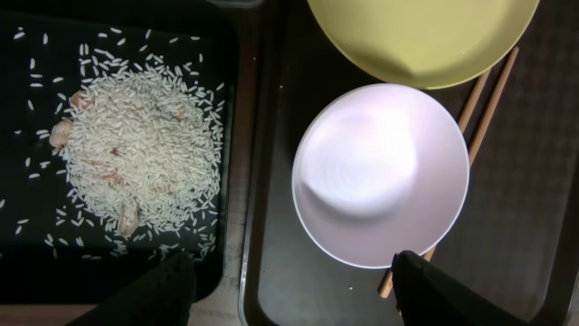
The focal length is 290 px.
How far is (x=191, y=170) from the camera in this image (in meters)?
0.214

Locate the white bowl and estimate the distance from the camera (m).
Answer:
(380, 177), 0.235 m

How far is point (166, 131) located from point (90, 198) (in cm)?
7.2

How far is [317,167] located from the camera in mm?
225

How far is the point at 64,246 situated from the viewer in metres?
0.209

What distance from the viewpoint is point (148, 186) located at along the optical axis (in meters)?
0.210

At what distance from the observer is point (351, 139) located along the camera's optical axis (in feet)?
0.744

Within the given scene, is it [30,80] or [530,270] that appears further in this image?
[530,270]

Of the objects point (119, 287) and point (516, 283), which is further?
point (516, 283)

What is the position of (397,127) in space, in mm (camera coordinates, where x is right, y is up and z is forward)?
(81, 28, 225)

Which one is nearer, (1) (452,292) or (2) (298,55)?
(1) (452,292)

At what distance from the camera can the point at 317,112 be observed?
0.734 feet

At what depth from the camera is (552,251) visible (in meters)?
0.269

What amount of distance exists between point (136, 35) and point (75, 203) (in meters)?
0.125

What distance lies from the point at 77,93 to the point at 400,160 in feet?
0.785

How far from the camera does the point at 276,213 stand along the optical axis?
22.9 centimetres

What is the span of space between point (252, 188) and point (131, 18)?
0.467ft

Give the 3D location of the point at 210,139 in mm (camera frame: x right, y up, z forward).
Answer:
(-59, 17, 214)
